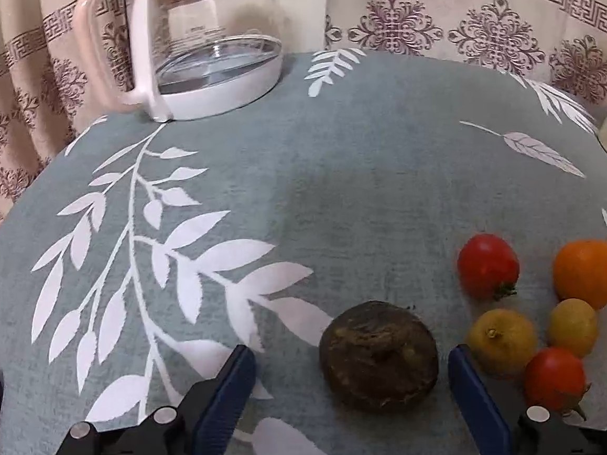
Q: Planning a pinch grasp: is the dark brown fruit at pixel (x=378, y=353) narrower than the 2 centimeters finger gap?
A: no
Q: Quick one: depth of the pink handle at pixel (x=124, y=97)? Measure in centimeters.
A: 19 centimeters
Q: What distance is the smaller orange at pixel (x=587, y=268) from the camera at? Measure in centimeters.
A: 12 centimeters
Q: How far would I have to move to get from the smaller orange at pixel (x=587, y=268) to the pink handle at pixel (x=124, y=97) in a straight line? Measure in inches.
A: 13 inches
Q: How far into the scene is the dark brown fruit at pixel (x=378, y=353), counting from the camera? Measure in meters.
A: 0.10 meters
